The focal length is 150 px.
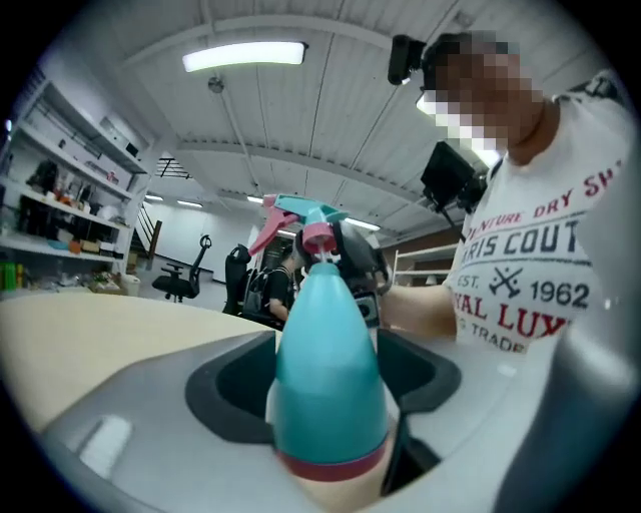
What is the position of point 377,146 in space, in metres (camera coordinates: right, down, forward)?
(0.748, -1.544, 1.791)

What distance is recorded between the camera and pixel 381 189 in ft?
8.065

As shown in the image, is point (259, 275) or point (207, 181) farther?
point (207, 181)

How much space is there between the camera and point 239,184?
11.354 ft

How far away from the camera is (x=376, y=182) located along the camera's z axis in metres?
2.440

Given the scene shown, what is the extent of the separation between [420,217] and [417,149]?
213.3 centimetres

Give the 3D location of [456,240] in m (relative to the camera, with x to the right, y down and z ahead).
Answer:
(2.745, -0.315, 2.540)

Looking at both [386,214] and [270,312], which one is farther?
[386,214]

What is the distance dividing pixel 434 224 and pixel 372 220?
1.715m

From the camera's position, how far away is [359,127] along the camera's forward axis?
5.098 feet

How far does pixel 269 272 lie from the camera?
49.32 inches

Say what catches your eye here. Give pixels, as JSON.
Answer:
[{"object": "pink trigger", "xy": [268, 228]}]

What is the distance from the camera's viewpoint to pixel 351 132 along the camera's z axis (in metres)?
1.658

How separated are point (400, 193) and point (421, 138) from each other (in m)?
1.145

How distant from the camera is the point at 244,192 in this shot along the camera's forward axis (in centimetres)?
388.8

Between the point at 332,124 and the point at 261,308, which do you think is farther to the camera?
the point at 332,124

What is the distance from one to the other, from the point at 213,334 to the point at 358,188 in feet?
10.516

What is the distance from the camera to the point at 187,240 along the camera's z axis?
4340 mm
